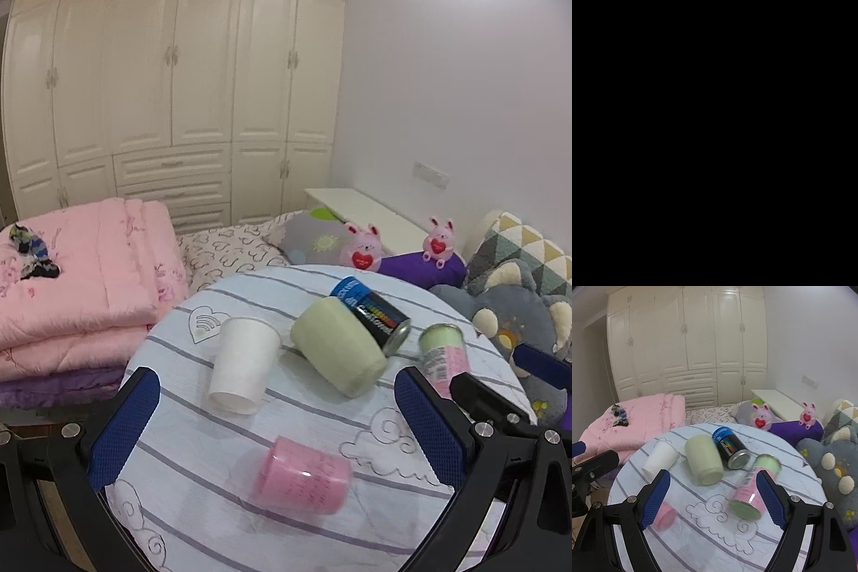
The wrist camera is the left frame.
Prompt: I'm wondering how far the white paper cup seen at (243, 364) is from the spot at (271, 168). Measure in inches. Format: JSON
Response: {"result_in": 74.4}

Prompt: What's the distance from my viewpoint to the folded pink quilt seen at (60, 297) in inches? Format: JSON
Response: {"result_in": 23.4}

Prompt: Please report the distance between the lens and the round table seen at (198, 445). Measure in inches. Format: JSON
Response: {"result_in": 9.4}

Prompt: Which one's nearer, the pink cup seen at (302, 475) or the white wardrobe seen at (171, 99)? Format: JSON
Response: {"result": "pink cup"}

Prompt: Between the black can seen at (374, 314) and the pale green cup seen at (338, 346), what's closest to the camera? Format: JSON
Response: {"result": "pale green cup"}

